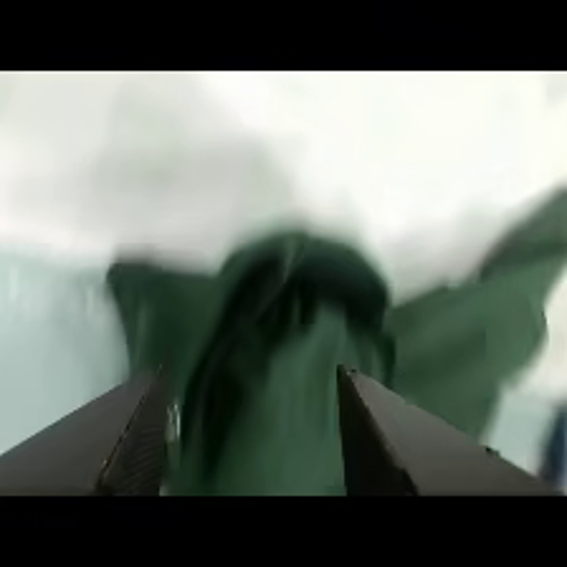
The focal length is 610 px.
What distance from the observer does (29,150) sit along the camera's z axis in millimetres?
223

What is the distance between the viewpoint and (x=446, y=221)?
444 mm

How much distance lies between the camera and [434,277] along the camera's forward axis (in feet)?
1.475

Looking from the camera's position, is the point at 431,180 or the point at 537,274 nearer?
the point at 431,180

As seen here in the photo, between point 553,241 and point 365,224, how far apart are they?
30.3cm

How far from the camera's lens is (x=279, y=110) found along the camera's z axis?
1.007 ft

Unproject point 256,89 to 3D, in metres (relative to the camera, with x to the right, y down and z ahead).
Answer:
(-0.004, -0.099, 0.294)

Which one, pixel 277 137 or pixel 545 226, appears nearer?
pixel 277 137

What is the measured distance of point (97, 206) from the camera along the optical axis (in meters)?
0.249

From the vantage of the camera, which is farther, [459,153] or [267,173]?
[459,153]

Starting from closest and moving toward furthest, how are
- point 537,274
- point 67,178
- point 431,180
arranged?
point 67,178
point 431,180
point 537,274

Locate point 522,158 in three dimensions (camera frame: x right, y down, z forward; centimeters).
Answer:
(21.6, -11.3, 50.8)

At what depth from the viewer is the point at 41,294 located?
0.237m

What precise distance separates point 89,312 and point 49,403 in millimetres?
40

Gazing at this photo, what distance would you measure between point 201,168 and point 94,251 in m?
0.065

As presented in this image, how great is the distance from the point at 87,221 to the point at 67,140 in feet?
0.107

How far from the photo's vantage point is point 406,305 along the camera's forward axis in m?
0.432

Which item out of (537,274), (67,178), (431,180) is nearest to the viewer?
(67,178)

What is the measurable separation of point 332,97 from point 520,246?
293 millimetres

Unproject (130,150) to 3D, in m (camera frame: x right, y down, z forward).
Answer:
(-0.056, -0.060, 0.254)

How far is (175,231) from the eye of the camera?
27.9 centimetres

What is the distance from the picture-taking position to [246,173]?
0.300 m
